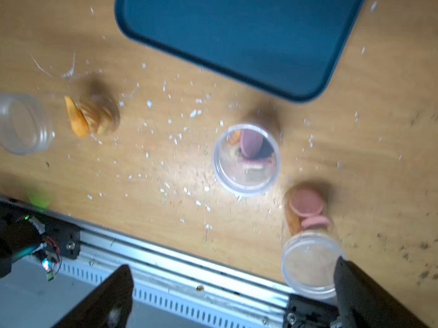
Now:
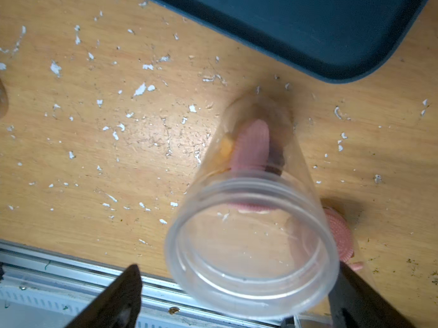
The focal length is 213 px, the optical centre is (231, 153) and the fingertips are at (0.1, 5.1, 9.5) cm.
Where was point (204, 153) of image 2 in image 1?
[225, 150]
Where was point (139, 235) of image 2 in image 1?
[181, 215]
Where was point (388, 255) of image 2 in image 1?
[361, 229]
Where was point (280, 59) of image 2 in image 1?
[268, 93]
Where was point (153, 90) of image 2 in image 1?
[200, 113]
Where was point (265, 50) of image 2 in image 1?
[259, 89]
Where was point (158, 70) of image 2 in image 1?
[204, 102]
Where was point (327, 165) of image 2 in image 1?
[305, 156]
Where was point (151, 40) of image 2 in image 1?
[201, 87]
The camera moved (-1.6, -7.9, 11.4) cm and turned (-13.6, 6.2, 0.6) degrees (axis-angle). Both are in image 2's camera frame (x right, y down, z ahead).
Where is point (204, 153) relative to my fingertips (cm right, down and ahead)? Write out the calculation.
Same point in image 1: (225, 150)
Lens distortion: small
Without the rotation = (225, 150) rotated by (13.6, -6.2, -0.6) degrees = (201, 98)
Disparity in y = 98 - 153 = -55 px
Pixels from centre = 98 - 153 = -55 px
Depth = (focal length × move down - pixels from centre × move ahead) / disparity = (213 × (-7.9) - (-55) × 11.4) / (-55) = (-1682.7 - (-627)) / (-55) = -1055.7 / (-55) = 19.2 cm
Right of the camera = (x - centre x) × depth / focal length = (204 - 231) × 19.2 / 213 = -2.4 cm
Down from the camera = (y - centre y) × depth / focal length = (153 - 153) × 19.2 / 213 = 0.0 cm
From the fingertips = (right, down, depth) - fingertips = (-2.4, 0.0, 19.2) - (0.1, 5.1, 9.5) = (-2.5, -5.1, 9.7) cm
If I closed now, would that point be between the fingertips? no
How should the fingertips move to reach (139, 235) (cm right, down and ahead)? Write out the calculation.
Same point in image 1: (181, 215)
Lens distortion: small
Without the rotation = (181, 215) rotated by (13.6, -6.2, -0.6) degrees = (159, 164)
Disparity in y = 164 - 235 = -71 px
Pixels from centre = 164 - 153 = 11 px
Depth = (focal length × move down - pixels from centre × move ahead) / disparity = (213 × (-7.9) - 11 × 11.4) / (-71) = (-1682.7 - 125.4) / (-71) = -1808.1 / (-71) = 25.5 cm
Right of the camera ≈ -11.0 cm
Down from the camera ≈ 9.1 cm
From the fingertips = (right, down, depth) - fingertips = (-11.0, 9.1, 25.5) - (0.1, 5.1, 9.5) = (-11.1, 4.0, 16.0) cm
If I closed now, would that point be between the fingertips? no
